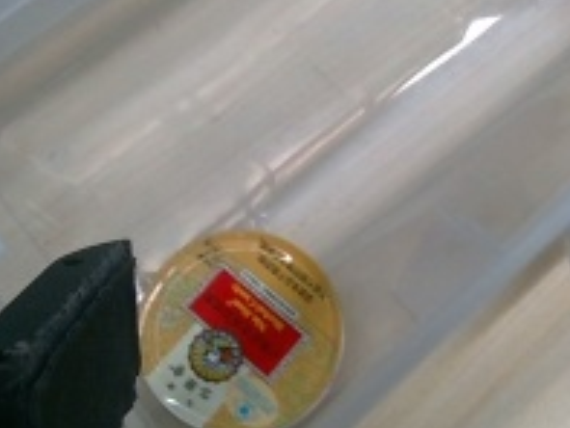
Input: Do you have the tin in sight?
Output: yes
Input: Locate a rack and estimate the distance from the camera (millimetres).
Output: I can't spot any rack.
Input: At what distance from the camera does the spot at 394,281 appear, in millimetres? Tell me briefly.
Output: Depth: 241 mm.
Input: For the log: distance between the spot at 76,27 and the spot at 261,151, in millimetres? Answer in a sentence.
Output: The distance is about 102 mm.
